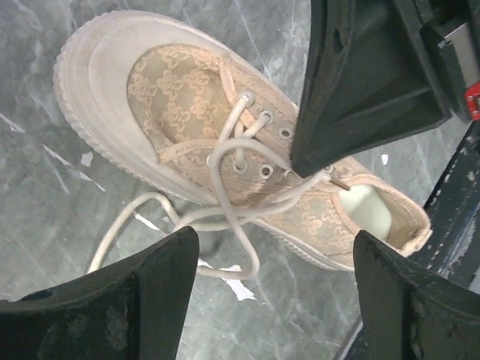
### How much distance separates the camera from the shoe at [161, 92]?
(A) 16.0 inches
(B) 7.4 inches
(C) 3.5 inches
B

### In which lateral direction, left or right, does the shoe at [161, 92] sit relative to the gripper?
(A) left
(B) right
A

